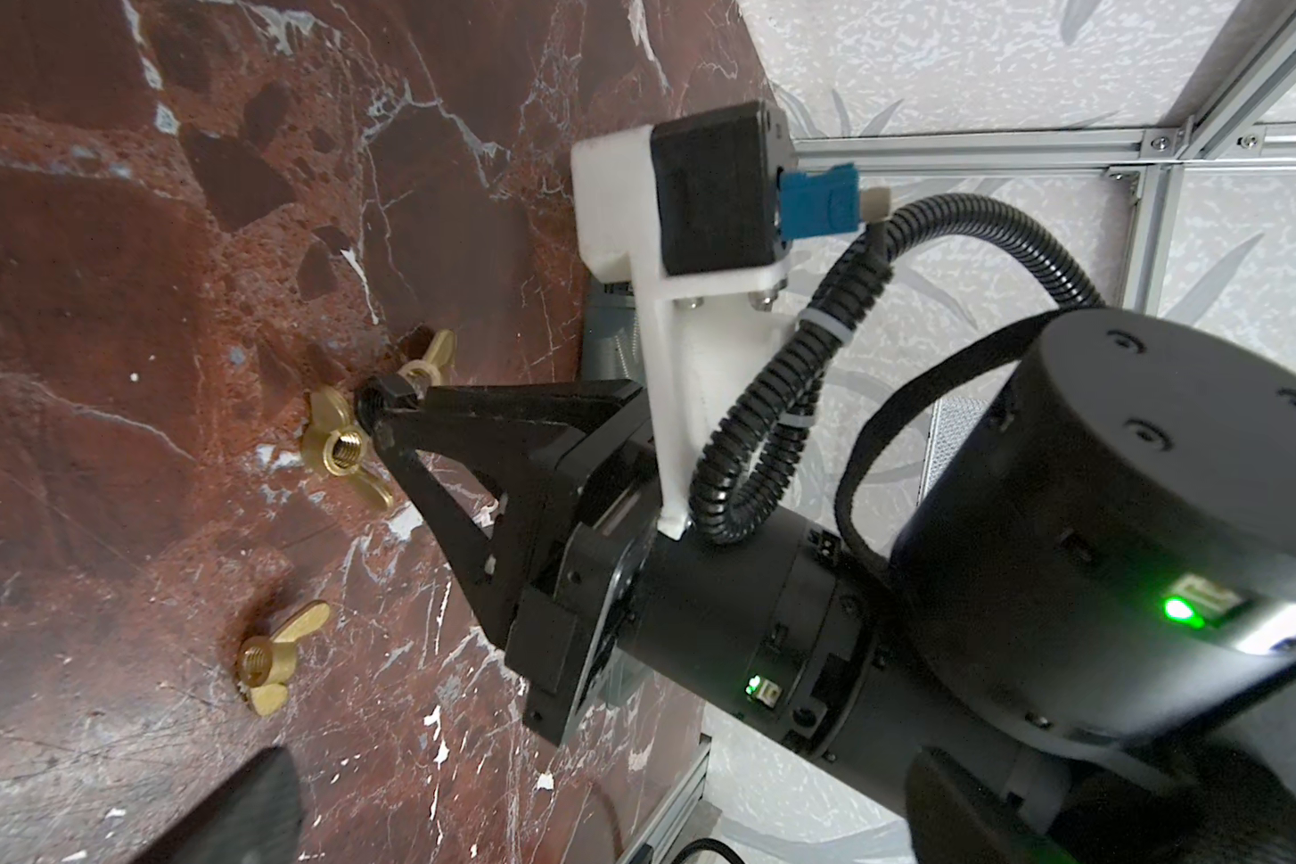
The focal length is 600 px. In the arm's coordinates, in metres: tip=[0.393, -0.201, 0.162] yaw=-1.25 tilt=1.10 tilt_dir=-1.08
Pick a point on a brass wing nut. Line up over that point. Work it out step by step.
Brass wing nut: at (269, 652)
Where the gripper would land: (115, 561)
Gap right in the image ≈ 0.028 m
Gap up in the image ≈ -0.041 m
Image right, in the arm's axes = (cos(yaw), sin(yaw)) = (cos(-1.25), sin(-1.25)) = (0.315, -0.949)
Image up, in the arm's axes = (-sin(yaw), cos(yaw)) = (0.949, 0.315)
Move = gap right * image right + gap up * image up = 0.028 * (0.315, -0.949) + (-0.041) * (0.949, 0.315) = (-0.030, -0.039) m
New position = tip + move = (0.393, -0.201) + (-0.030, -0.039) = (0.363, -0.240) m
Distance to move = sqrt((-0.030)^2 + (-0.039)^2) = 0.049 m
Lined up before the move (within 0.02 m)? 0.049 >= 0.02, so no
